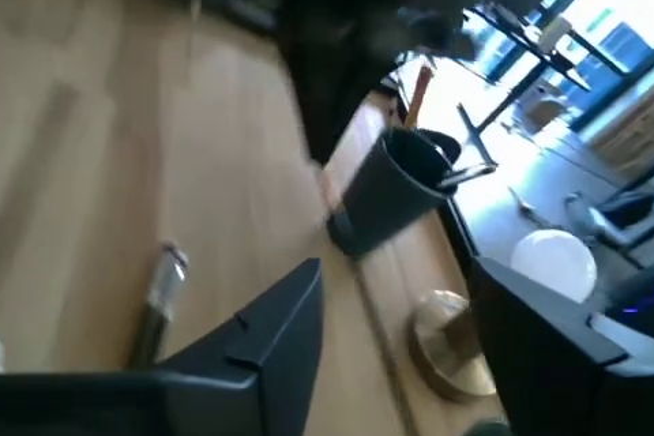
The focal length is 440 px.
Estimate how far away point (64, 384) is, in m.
0.034
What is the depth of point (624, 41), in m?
4.439
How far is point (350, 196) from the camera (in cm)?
38.3
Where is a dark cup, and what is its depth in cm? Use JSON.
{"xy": [391, 192], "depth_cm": 34.9}
